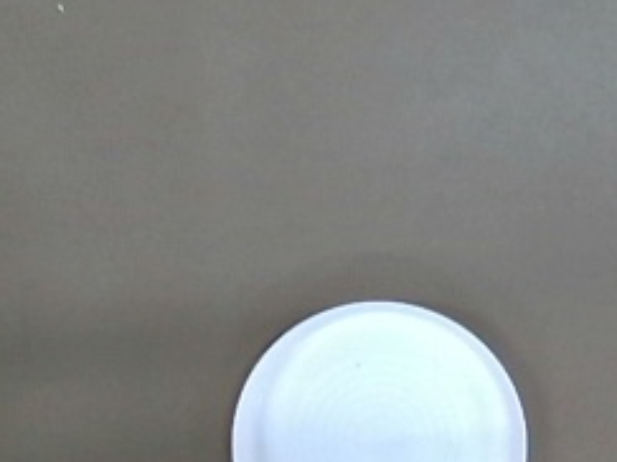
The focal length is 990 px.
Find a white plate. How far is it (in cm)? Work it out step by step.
Pixel: (379, 407)
Opposite edges: (234, 445), (524, 445)
Apparent size = 524 - 234 = 290 px
True size ≈ 18.3 cm
Depth = focal length · true size / apparent size = 990 · 18.3 / 290 = 62.5 cm
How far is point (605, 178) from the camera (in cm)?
61.2
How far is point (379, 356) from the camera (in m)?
0.624
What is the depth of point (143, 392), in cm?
63.2
